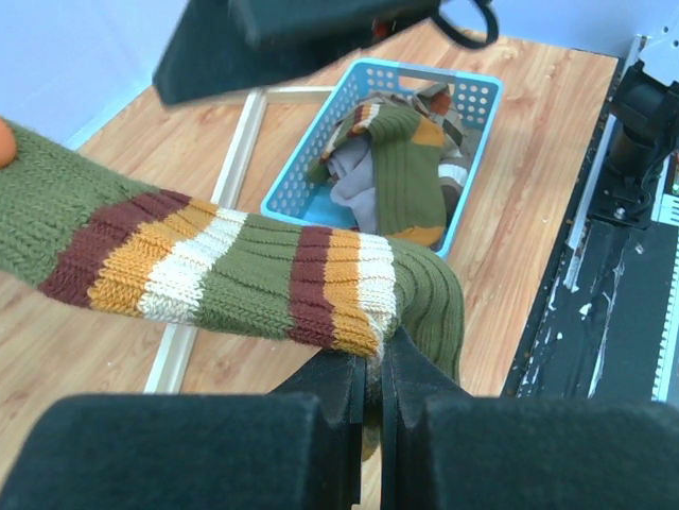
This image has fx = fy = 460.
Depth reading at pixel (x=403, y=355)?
Maybe 10.1 centimeters.

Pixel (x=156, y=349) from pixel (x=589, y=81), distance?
Roughly 71.2 centimeters.

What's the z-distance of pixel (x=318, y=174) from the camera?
56.6 centimeters, roughly.

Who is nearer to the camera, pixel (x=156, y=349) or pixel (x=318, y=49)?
Pixel (x=318, y=49).

